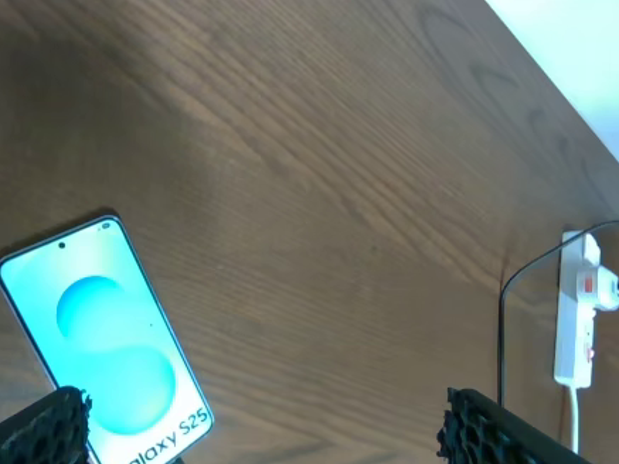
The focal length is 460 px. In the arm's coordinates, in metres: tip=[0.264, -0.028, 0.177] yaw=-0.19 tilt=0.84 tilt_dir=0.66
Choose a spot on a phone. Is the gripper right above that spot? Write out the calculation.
Phone: at (77, 287)
Going straight down, the gripper lands at: (54, 353)
Offset right in the picture ≈ 0.009 m
Offset up in the picture ≈ 0.034 m
Picture right, in the arm's axes = (cos(yaw), sin(yaw)) = (cos(-0.19), sin(-0.19)) = (0.982, -0.189)
Picture up, in the arm's axes = (-sin(yaw), cos(yaw)) = (0.189, 0.982)
Move = offset right × picture right + offset up × picture up = 0.009 × (0.982, -0.189) + 0.034 × (0.189, 0.982) = (0.015, 0.032) m
New position = tip + move = (0.264, -0.028) + (0.015, 0.032) = (0.279, 0.004) m
Length of the move = √(0.015² + 0.032²) = 0.035 m
Lined up (within 0.02 m)? 0.035 ≥ 0.02, so no
